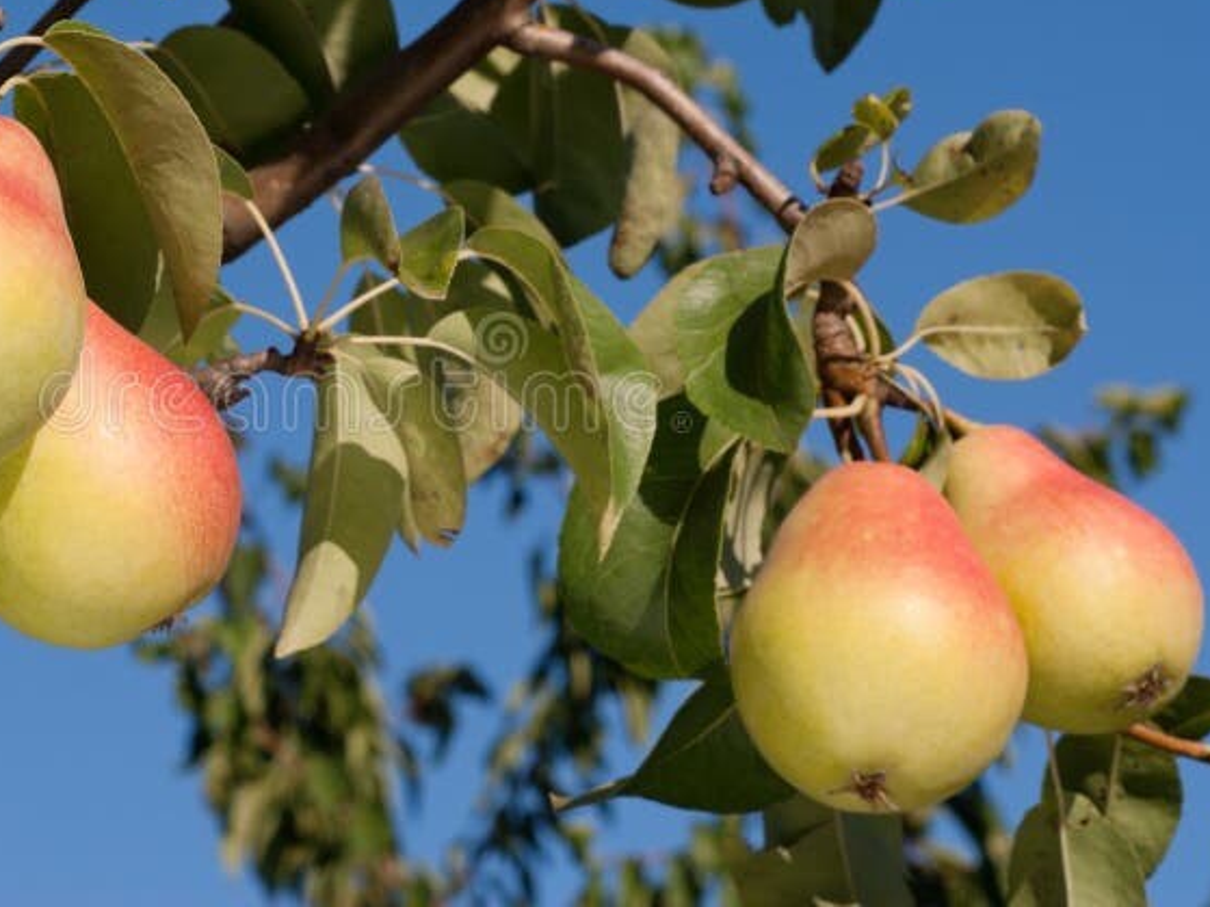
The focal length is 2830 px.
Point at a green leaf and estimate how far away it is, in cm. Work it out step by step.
Position in the image: (572, 371)
Opposite edges: (503, 228), (628, 501)
Apparent span = sqrt((628 - 503)**2 + (501 - 228)**2) = 300 px
True span ~ 6.6 cm
Distance from the camera = focal length * true span / apparent span = 2830 * 6.6 / 300 = 62.3 cm
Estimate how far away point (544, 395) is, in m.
0.630
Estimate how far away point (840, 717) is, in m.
0.585
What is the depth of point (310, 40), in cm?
78.3
